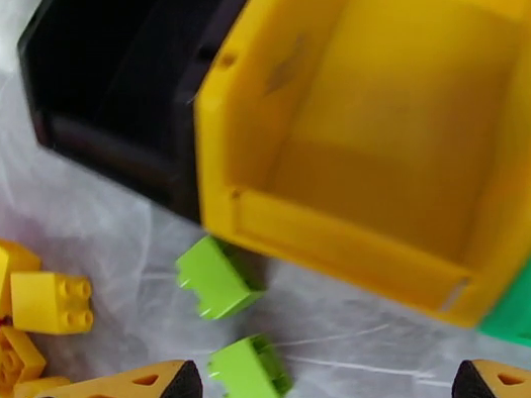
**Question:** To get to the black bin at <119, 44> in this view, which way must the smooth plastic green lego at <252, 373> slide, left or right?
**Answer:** left

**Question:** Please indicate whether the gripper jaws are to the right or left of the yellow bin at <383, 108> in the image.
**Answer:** left

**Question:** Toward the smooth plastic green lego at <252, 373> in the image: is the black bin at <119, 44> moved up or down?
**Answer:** down

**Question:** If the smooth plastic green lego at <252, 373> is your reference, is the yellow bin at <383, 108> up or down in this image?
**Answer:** up

